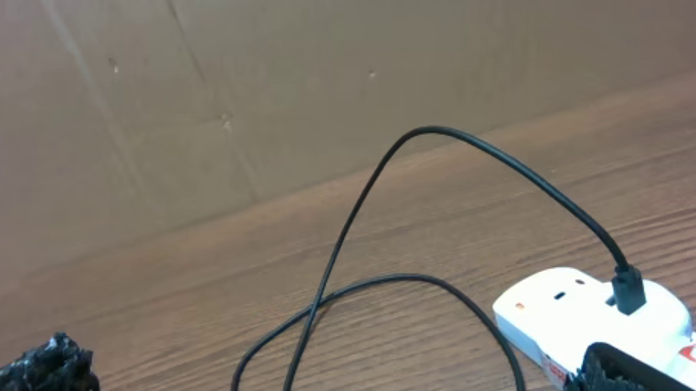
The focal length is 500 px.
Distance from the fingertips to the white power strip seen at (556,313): 23.2cm.
